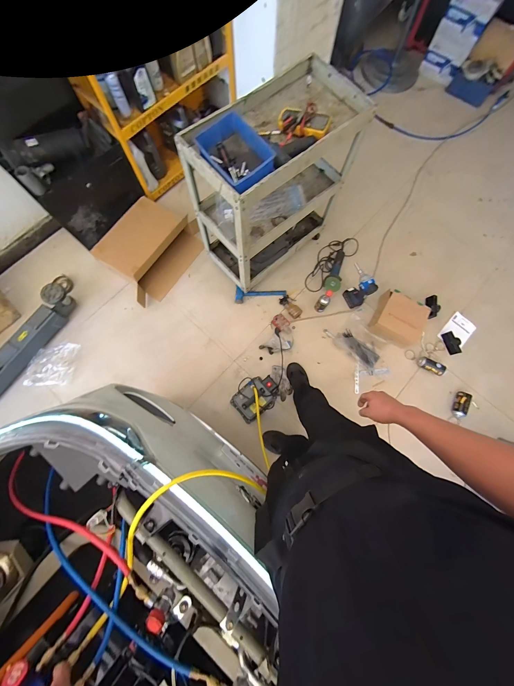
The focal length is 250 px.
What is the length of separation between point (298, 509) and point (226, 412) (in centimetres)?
109.1

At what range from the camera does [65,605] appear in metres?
0.596

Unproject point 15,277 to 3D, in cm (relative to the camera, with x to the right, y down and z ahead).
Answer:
(-153.7, -41.5, 160.7)

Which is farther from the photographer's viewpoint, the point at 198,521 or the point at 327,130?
the point at 327,130

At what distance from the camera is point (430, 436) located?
1.427 ft

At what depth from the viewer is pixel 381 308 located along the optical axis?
1424mm

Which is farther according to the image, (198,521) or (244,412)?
(244,412)

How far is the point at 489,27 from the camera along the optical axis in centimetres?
162.2

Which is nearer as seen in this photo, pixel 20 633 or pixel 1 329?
pixel 20 633

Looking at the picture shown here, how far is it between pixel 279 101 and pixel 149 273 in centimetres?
103.0

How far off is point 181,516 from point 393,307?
4.466 ft

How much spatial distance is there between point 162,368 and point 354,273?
50.19 inches

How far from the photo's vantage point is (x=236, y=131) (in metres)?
0.881

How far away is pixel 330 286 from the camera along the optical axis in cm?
146.9

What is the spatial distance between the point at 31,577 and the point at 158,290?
4.184 ft

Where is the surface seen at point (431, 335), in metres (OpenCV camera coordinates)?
(1.039, -0.046, 1.503)

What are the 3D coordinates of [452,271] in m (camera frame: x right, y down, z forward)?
(1.239, -0.452, 1.604)

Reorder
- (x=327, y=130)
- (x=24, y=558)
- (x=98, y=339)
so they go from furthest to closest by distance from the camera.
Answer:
(x=98, y=339)
(x=327, y=130)
(x=24, y=558)

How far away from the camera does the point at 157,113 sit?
1.341 m

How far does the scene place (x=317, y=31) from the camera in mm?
1402

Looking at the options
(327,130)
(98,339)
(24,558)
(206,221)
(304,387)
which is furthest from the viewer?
(98,339)

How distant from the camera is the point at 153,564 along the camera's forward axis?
1.706 feet

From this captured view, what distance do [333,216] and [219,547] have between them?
1703 millimetres
